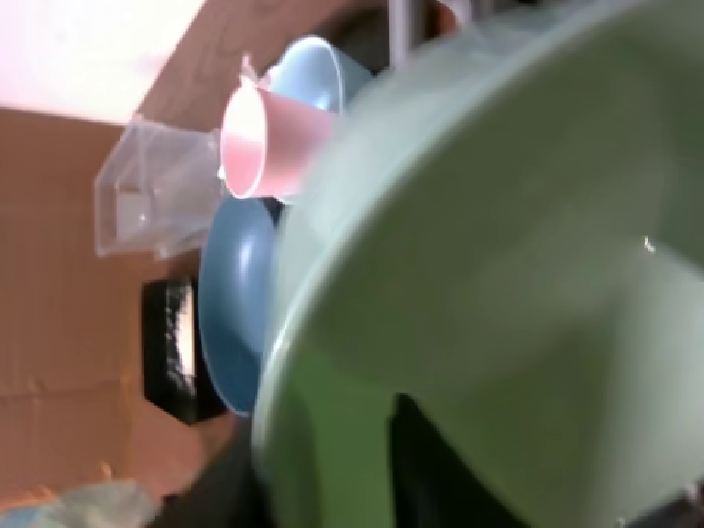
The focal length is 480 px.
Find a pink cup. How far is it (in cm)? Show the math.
Location: (275, 129)
Edges: (248, 197), (288, 97)
Apparent size = √((288 − 248)² + (197 − 97)²) = 108 px
True size ≈ 7.1 cm
Distance from the camera = focal length × true size / apparent size = 480 × 7.1 / 108 = 31.6 cm
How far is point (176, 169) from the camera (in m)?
0.574
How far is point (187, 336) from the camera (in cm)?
70.3
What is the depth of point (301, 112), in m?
0.317
